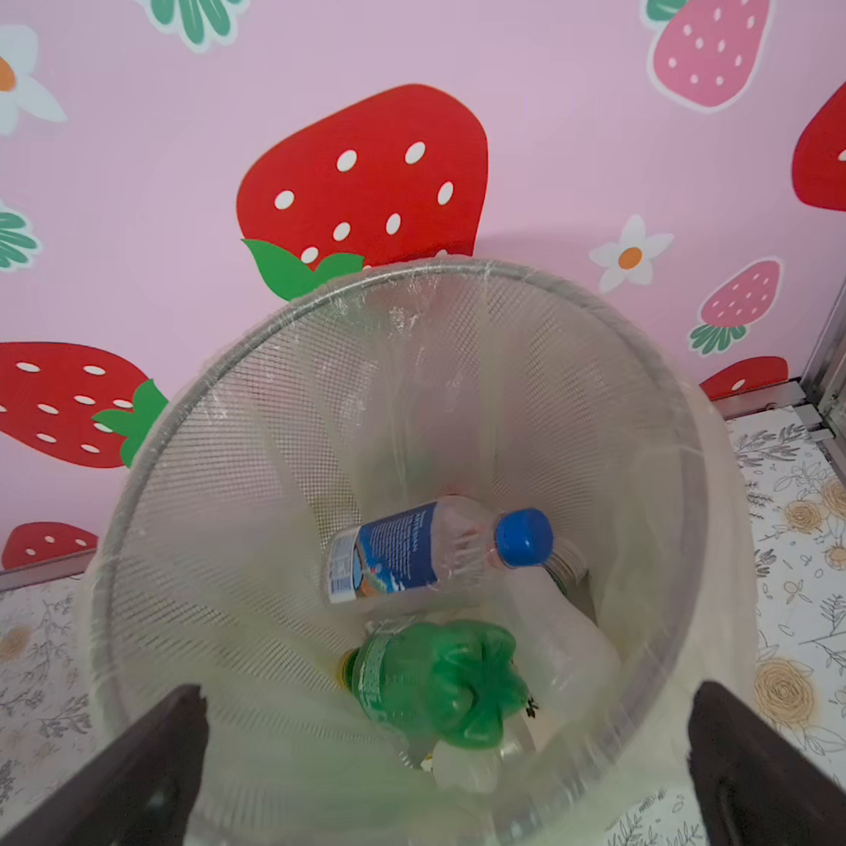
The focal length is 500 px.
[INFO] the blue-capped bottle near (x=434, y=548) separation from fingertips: 19.2 centimeters.
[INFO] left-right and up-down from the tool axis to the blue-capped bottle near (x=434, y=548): 1.0 centimeters to the left, 9.5 centimeters down.
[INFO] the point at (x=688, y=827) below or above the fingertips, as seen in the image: Below.
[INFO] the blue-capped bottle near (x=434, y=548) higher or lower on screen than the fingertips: Higher.
